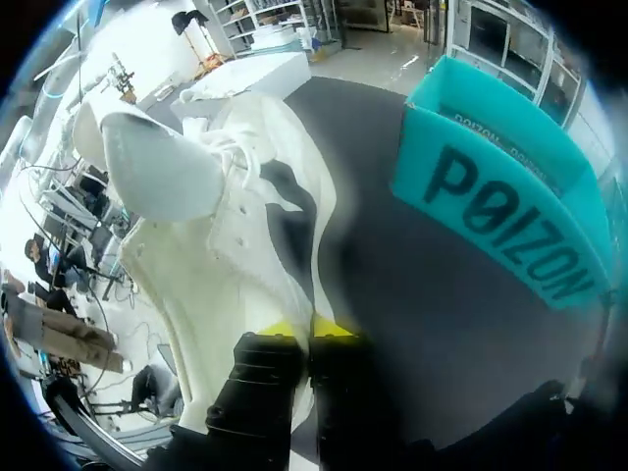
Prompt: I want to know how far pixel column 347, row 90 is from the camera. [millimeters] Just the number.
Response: 427

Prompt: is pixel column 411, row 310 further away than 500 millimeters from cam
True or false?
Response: false

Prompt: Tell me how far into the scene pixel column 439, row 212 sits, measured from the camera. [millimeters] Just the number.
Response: 241

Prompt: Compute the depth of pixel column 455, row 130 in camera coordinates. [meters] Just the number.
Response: 0.134

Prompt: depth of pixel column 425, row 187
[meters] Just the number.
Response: 0.227

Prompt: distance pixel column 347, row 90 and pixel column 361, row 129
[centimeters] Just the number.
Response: 17.7

